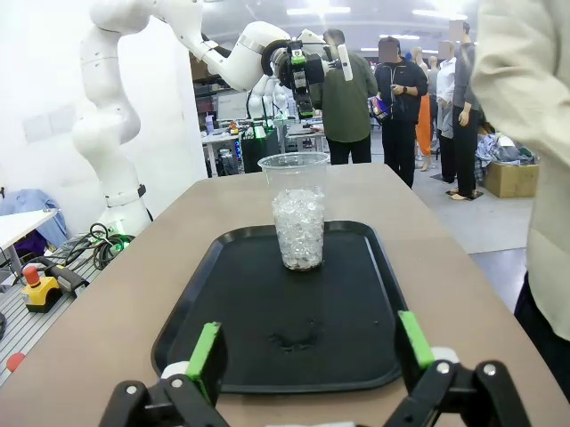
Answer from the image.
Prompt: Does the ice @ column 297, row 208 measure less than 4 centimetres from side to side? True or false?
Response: False.

